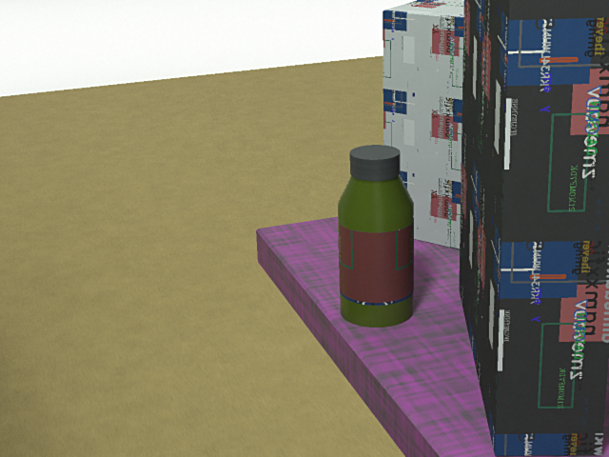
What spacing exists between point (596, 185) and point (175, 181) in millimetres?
3124

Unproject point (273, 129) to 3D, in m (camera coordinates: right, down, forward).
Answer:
(-0.115, -0.370, 4.087)

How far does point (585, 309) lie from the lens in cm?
50.4

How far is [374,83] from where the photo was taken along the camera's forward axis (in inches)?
184.71

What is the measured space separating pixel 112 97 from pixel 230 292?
2113mm

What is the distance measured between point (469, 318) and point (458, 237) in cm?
13.8

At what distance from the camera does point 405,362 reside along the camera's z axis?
62.8 centimetres

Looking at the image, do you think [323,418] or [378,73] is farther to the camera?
[378,73]

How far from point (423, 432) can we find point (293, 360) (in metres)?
1.837

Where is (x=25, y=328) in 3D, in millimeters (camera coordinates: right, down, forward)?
(-656, 236, 2577)

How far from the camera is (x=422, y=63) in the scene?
0.751 metres

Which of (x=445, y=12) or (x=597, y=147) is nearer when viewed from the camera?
(x=597, y=147)

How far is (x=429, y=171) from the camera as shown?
2.542 feet

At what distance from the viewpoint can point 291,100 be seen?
175.99 inches

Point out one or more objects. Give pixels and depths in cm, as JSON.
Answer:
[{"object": "bottle", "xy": [376, 240], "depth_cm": 65.0}]

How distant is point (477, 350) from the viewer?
1.995 feet

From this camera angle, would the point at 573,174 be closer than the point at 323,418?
Yes

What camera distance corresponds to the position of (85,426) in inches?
85.09
